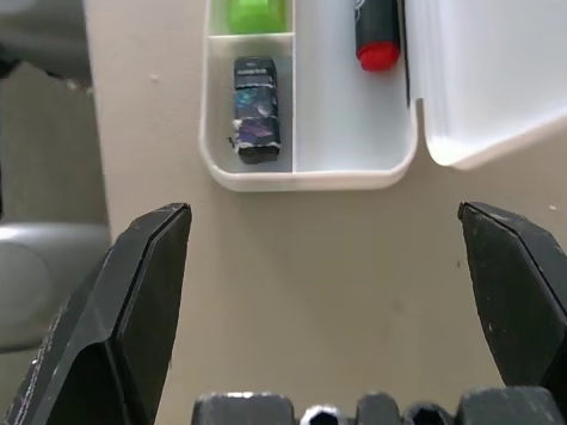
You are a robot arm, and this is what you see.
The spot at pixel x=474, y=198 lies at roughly 19.0 centimeters from the camera.
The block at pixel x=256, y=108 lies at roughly 19.0 centimeters from the camera.
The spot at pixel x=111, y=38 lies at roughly 21.5 centimeters from the camera.
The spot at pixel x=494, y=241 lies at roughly 10.5 centimeters from the camera.
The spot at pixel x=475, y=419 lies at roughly 6.1 centimeters from the camera.
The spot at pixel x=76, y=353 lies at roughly 7.4 centimeters from the camera.
